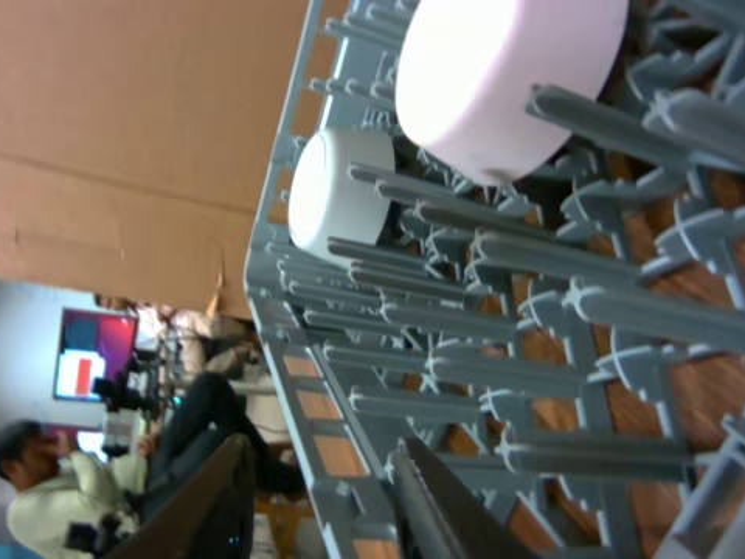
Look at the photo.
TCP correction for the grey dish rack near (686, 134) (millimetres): 92 to the right, then 52 up
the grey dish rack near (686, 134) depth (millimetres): 125
